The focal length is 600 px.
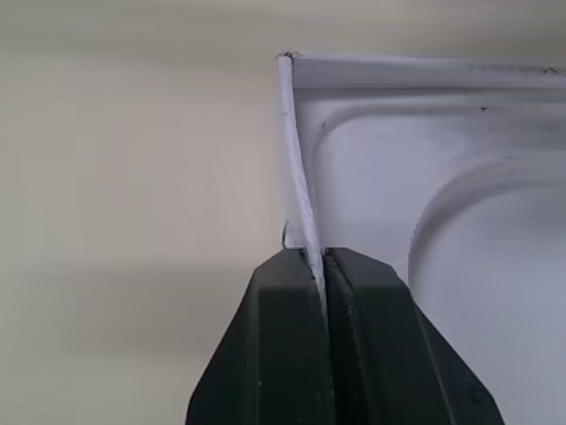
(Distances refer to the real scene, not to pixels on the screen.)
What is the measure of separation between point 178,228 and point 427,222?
48mm

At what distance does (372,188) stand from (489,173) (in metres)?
0.025

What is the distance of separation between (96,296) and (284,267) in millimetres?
43

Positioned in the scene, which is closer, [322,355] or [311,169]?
[322,355]

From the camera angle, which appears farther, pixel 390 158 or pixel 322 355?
pixel 390 158

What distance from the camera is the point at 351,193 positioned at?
0.114m

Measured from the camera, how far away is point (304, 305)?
73 millimetres

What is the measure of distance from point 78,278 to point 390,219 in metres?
0.060

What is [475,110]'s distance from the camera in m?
0.122

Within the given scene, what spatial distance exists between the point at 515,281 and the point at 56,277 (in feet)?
0.286

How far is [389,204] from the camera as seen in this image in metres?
0.114

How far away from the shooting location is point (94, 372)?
3.98 inches

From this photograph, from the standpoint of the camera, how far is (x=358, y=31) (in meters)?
0.134

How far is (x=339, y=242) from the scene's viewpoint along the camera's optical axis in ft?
0.365

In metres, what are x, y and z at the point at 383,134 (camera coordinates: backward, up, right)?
(-0.118, 0.015, 0.019)

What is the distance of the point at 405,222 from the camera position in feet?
0.374

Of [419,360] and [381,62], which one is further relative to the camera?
[381,62]

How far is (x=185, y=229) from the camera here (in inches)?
4.51

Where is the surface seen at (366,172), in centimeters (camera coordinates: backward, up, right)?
(-11.5, 0.8, 1.6)

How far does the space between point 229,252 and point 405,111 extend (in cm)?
4.5

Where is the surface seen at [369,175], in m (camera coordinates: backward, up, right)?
(-0.115, 0.007, 0.016)
